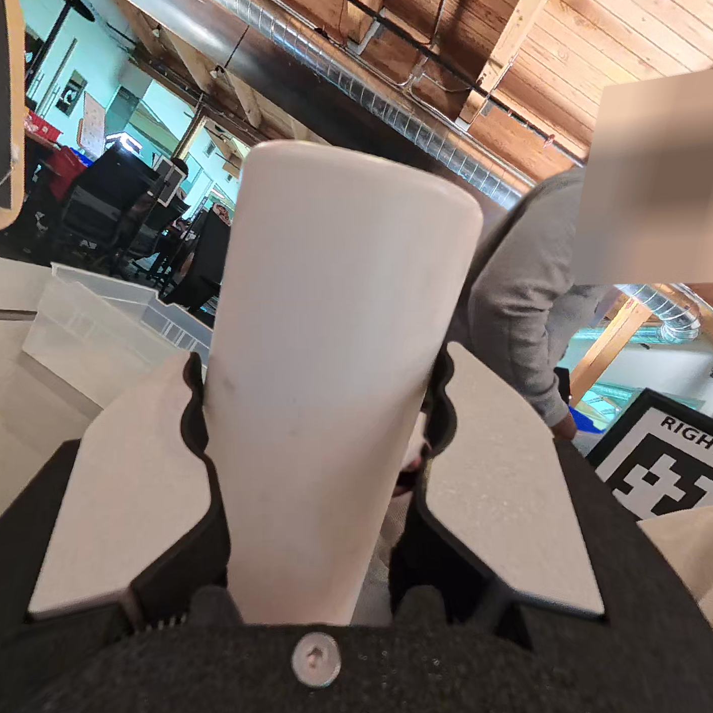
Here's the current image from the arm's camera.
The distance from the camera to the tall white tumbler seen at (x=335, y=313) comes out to 98 millimeters.
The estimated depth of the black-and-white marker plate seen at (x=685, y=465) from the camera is 715 millimeters.
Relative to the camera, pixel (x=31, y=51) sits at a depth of 4802 millimeters.
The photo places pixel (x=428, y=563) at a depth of 71 millimeters.
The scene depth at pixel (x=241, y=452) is 109 millimeters.
